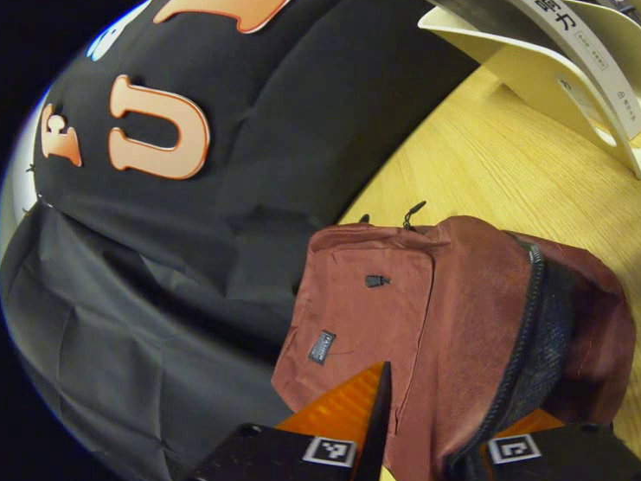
Q1. Straight-line distance, the point at (x=637, y=257) to the black cloth wall @ (x=271, y=164)? Report lengths in cm. Return JSON.
A1. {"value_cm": 61.6}

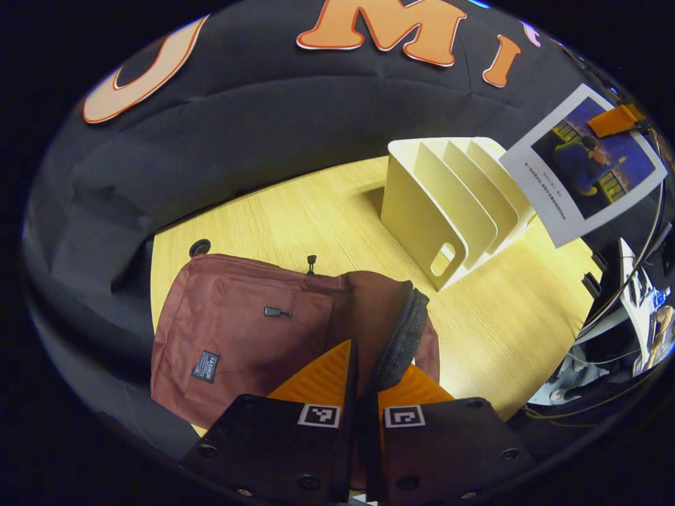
Q2. Straight-line distance, the point at (x=465, y=229) to the wooden table @ (x=301, y=218)? Report lengths in cm. Return JSON.
A2. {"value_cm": 33.3}

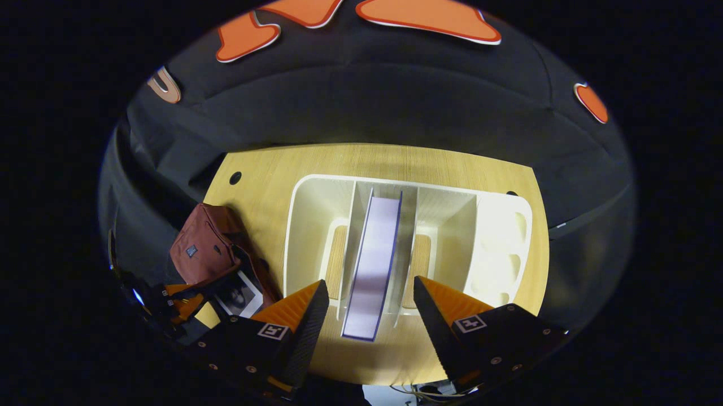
Q3. Straight-line distance, the cream bookshelf @ (x=316, y=225) to the point at (x=272, y=277)? Report lengths in cm. Return JSON.
A3. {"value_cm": 20.2}

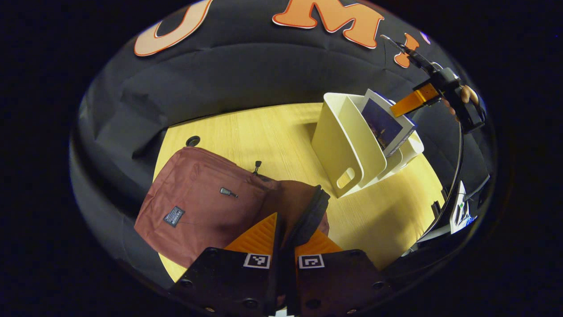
Q4. Straight-line distance, the maroon schoolbag @ (x=196, y=198) to the wooden table @ (x=273, y=131)? Report lengths in cm. Return JSON.
A4. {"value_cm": 33.3}

